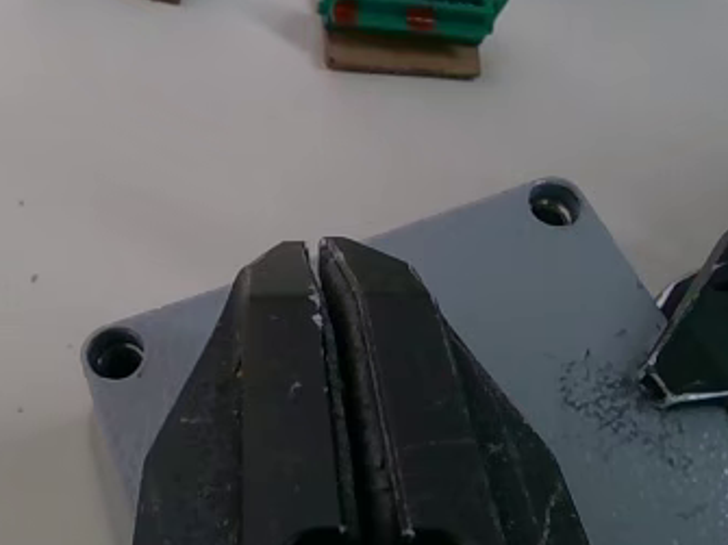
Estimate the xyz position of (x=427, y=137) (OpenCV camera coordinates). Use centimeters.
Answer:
(1.6, -3.5, 22.2)

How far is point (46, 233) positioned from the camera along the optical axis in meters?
0.18

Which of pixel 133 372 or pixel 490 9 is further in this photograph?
pixel 490 9

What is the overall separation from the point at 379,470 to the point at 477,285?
0.212ft

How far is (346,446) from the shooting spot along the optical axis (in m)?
0.07

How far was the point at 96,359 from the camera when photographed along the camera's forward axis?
120 millimetres

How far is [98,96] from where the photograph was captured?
0.649 ft

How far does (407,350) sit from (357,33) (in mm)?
163

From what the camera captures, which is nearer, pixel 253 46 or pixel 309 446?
pixel 309 446

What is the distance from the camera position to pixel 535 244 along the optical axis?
129 millimetres

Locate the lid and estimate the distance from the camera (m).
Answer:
[583,398], 0.119 m

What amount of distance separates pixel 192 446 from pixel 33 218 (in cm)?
12.9

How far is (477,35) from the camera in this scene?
22.6 cm

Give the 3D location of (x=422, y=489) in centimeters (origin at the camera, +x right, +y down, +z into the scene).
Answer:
(0.4, 1.5, 6.2)

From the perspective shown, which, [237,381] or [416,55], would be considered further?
[416,55]

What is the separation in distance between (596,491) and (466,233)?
1.54 inches

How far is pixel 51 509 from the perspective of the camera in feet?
0.51

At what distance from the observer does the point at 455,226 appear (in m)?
0.13
